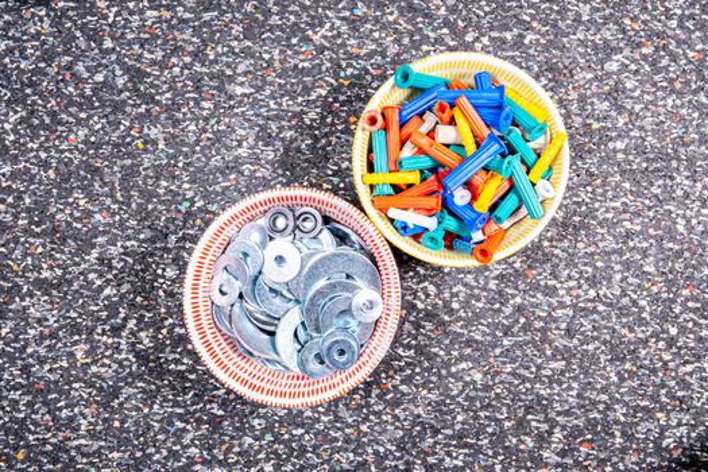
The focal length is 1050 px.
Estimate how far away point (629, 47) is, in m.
0.547
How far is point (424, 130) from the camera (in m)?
0.498
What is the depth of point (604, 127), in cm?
54.6
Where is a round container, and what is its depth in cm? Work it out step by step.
Pixel: (465, 74)
Opposite edges: (449, 266), (476, 53)
Size in pixels = sqrt((476 - 449)**2 + (266 - 53)**2) = 215 px
Real size ~ 10.3 cm
Depth = focal length * real size / size in pixels = 1050 * 10.3 / 215 = 50.3 cm
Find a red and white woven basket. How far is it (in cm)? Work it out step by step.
Pixel: (248, 368)
Opposite edges: (251, 398), (318, 190)
Size in pixels = sqrt((318 - 251)**2 + (398 - 190)**2) = 219 px
Real size ~ 10.4 cm
Depth = focal length * real size / size in pixels = 1050 * 10.4 / 219 = 49.9 cm
